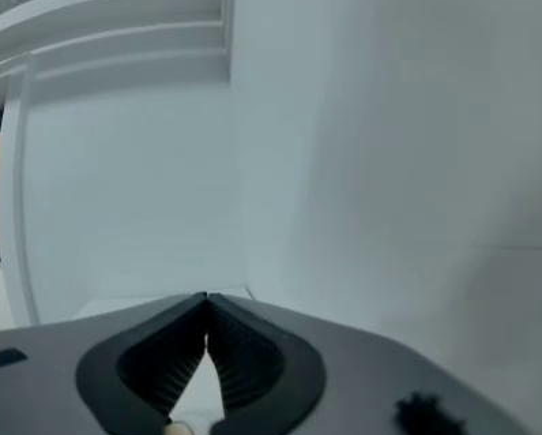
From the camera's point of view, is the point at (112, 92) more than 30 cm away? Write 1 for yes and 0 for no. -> 1
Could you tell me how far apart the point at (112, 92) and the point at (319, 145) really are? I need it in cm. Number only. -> 81.4
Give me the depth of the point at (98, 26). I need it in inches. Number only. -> 18.8
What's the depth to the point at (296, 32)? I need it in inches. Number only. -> 11.6
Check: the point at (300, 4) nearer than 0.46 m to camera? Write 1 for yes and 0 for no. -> 1
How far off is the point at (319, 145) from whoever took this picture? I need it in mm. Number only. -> 324
